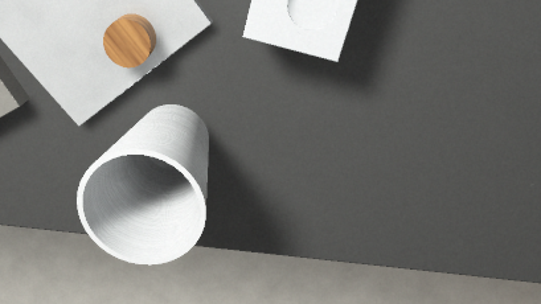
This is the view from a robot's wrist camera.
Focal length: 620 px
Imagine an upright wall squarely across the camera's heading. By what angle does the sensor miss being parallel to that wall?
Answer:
68 deg
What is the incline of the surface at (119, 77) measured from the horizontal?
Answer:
0 deg
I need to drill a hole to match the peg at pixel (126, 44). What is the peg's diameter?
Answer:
1.1in
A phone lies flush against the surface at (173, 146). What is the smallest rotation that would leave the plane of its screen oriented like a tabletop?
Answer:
84 deg
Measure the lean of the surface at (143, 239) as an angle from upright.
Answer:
6 deg
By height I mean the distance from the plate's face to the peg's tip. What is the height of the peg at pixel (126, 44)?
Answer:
0.7in
